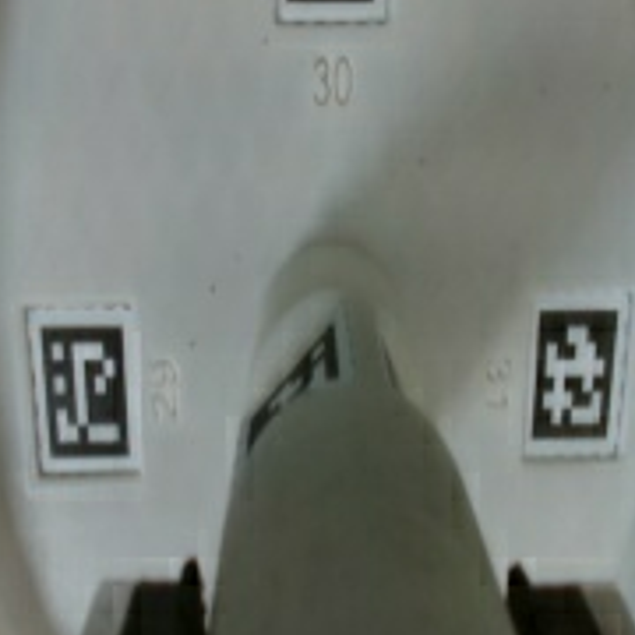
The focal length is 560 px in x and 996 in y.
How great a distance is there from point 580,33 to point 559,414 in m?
0.053

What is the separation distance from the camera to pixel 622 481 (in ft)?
0.487

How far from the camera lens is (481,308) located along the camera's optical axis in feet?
0.460

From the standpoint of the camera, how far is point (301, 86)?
130 millimetres

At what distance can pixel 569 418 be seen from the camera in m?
0.145

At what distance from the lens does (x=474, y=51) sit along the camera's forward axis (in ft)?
0.426

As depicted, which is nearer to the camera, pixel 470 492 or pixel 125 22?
pixel 125 22

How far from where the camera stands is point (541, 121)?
0.435 ft

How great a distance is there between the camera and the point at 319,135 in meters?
0.132

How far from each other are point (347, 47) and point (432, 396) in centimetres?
5.4

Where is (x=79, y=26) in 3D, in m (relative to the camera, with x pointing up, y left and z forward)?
(0.037, 0.054, 0.127)

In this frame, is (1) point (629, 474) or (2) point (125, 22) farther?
(1) point (629, 474)

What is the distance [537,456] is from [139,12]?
0.117 meters

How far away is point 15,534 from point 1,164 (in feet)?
0.179

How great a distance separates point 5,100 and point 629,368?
157 mm

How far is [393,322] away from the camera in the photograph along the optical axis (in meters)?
0.139

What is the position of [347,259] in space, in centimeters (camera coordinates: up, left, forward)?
(0.8, -0.7, 13.6)

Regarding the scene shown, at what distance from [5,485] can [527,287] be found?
136 mm

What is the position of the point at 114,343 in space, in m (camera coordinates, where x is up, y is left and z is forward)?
(-0.004, 0.051, 0.140)

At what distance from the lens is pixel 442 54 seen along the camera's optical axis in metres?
0.130
